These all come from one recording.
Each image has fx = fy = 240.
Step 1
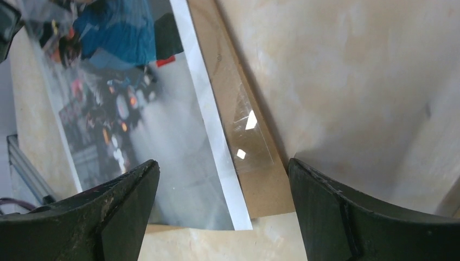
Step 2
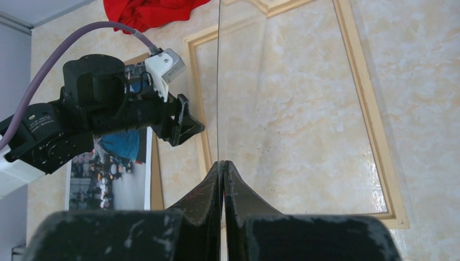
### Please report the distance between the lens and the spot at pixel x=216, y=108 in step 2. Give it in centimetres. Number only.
50.4

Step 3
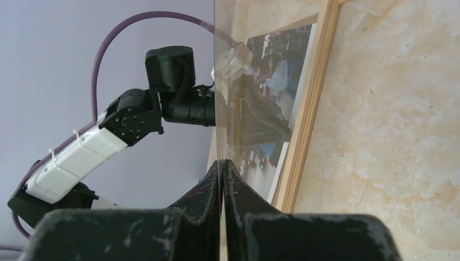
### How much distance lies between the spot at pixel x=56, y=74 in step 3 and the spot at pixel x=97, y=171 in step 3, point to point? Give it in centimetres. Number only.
33.0

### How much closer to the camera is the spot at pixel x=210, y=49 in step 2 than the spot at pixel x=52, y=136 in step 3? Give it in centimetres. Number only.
19.8

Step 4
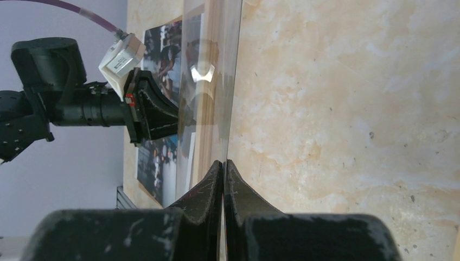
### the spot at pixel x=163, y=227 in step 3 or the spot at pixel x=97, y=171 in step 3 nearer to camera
spot at pixel x=163, y=227 in step 3

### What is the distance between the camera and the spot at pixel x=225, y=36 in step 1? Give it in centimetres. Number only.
15.7

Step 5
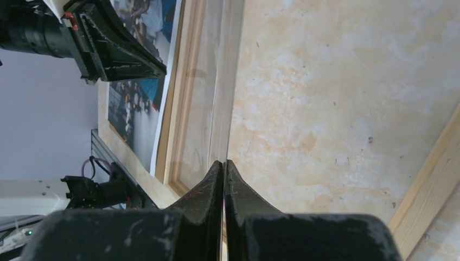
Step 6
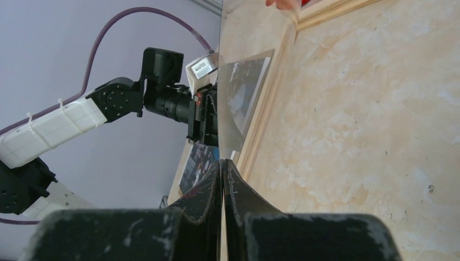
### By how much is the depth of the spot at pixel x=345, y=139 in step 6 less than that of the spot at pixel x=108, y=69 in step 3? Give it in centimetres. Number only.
48.4

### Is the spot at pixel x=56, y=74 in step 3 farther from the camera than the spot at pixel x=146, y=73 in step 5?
Yes.

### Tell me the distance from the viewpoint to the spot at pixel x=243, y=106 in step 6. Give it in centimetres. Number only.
49.4

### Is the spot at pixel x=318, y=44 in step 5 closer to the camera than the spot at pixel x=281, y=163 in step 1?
No.

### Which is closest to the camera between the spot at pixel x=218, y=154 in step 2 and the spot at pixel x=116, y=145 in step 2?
spot at pixel x=218, y=154 in step 2

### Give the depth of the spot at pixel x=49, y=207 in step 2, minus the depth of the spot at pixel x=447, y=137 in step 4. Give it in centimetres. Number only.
51.2

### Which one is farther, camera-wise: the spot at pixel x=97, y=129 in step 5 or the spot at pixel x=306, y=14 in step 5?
spot at pixel x=97, y=129 in step 5

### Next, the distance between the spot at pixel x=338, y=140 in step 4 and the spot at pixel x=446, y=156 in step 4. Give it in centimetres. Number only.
7.8

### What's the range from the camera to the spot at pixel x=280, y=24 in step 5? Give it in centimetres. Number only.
24.8

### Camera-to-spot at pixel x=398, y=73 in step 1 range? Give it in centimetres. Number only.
11.0

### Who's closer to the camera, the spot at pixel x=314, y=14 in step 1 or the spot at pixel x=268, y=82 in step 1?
spot at pixel x=314, y=14 in step 1

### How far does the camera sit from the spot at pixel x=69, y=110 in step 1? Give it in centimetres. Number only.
31.7

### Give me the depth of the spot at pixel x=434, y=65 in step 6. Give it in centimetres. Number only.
19.8

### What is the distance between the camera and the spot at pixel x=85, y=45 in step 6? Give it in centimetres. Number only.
73.6

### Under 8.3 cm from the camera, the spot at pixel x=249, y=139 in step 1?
No.

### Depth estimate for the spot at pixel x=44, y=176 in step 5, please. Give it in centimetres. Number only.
75.6

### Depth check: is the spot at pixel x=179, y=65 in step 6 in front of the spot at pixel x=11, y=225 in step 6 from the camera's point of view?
Yes.

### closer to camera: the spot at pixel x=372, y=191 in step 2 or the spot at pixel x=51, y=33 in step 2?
spot at pixel x=372, y=191 in step 2

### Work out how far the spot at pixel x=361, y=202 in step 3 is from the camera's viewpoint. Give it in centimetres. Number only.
26.9

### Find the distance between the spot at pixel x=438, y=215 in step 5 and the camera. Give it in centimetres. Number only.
17.4

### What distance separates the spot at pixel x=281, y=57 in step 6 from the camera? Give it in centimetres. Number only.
41.8

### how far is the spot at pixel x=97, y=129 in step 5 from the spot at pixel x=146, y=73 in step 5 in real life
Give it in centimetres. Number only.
54.3

